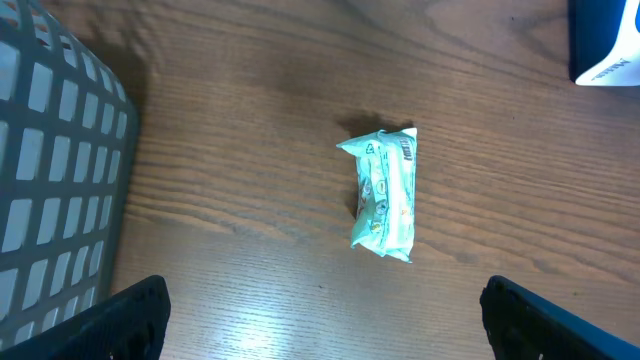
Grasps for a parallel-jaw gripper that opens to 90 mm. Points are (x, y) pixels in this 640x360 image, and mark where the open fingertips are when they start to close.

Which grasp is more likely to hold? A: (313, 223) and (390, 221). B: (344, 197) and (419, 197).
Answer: B

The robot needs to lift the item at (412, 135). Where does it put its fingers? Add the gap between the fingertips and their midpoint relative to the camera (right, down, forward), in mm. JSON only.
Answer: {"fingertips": [[346, 187], [419, 194]], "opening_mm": 70, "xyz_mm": [58, 10, 309]}

